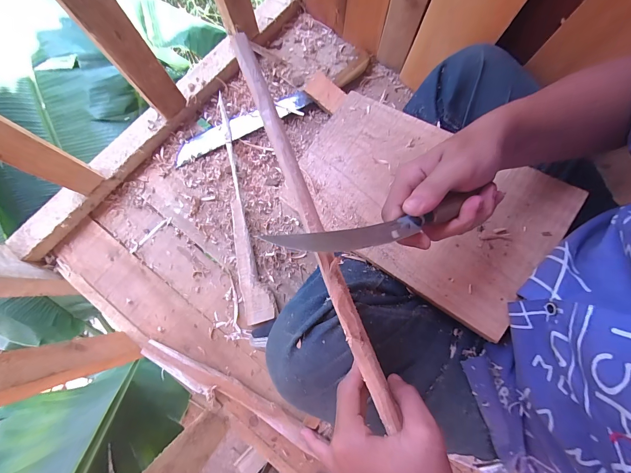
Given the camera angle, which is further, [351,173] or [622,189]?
[622,189]

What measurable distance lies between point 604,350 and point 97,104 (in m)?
1.314

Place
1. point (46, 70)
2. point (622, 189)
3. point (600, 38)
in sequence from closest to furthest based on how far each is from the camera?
1. point (600, 38)
2. point (622, 189)
3. point (46, 70)

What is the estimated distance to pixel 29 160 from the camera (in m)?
0.419

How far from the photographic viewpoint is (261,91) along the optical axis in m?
0.213

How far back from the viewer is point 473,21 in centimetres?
42.6

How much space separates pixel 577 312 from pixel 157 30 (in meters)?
1.616

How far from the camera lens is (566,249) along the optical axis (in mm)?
309

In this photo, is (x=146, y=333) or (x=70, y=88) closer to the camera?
(x=146, y=333)

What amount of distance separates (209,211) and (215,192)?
0.037 m

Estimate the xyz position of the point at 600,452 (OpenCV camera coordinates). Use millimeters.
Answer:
(245, 185, 259)

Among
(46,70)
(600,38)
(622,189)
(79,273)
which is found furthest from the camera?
(46,70)

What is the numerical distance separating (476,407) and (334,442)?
22.8 centimetres

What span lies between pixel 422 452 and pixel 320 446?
0.111 meters

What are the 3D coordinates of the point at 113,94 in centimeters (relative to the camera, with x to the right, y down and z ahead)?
(-66.5, -47.1, 101.0)

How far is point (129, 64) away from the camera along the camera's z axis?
0.435 m

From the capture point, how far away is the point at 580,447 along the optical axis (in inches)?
10.62

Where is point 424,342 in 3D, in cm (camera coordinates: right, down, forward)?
(12.5, 12.2, 34.8)

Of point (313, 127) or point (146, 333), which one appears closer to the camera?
point (146, 333)

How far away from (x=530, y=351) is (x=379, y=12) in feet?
1.943

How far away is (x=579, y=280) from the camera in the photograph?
0.287m

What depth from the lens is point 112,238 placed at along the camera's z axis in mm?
559

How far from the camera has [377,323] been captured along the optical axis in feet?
1.106
